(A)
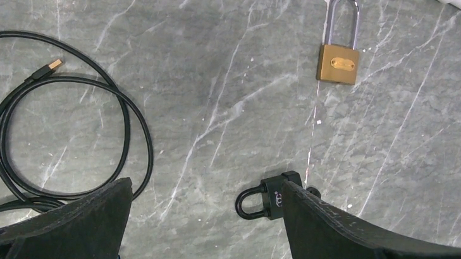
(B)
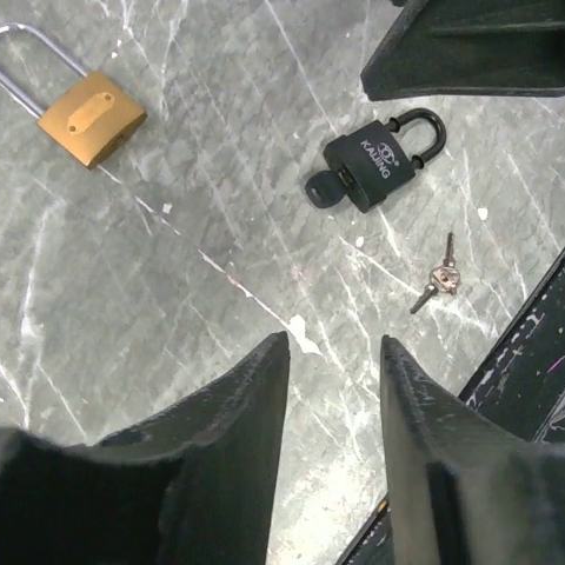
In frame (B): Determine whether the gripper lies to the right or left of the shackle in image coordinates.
right
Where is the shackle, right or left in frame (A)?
right
